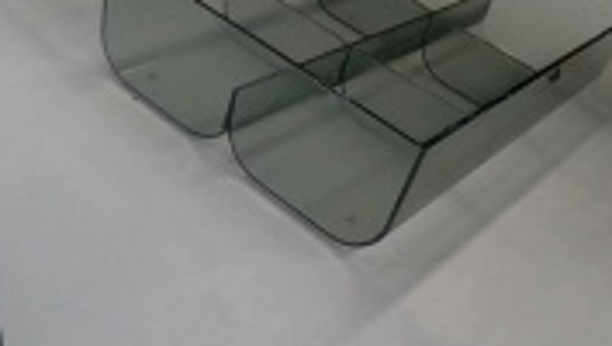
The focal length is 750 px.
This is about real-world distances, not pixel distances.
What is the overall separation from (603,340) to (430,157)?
7.9cm

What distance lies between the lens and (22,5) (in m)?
0.279

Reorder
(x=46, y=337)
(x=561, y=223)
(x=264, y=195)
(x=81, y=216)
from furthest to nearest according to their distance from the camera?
(x=561, y=223) > (x=264, y=195) > (x=81, y=216) > (x=46, y=337)

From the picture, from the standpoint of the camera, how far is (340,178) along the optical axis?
21.1cm

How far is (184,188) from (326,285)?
0.052 m

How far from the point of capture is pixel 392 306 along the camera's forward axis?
206 millimetres

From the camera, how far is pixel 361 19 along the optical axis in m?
0.341

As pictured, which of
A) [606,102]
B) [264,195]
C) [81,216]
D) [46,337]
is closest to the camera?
[46,337]

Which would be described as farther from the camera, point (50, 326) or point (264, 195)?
point (264, 195)

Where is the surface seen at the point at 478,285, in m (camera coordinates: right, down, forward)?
(0.051, 0.034, 0.223)

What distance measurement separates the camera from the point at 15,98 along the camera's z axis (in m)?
0.233

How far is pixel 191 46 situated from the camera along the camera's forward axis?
228 millimetres

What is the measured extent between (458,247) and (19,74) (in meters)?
0.152

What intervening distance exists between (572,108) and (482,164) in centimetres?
10.2

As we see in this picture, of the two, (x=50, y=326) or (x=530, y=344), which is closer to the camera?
(x=50, y=326)

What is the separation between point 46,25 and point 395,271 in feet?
0.509

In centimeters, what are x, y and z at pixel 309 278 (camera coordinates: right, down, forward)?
(0.1, 2.9, 20.6)

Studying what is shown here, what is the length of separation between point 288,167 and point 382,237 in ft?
0.113

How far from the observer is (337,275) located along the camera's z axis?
21.0 centimetres

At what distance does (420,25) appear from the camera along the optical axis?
0.998ft

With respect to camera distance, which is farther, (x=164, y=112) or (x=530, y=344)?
(x=164, y=112)

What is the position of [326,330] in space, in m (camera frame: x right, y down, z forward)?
(0.005, 0.041, 0.192)

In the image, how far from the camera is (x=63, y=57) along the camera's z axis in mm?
260
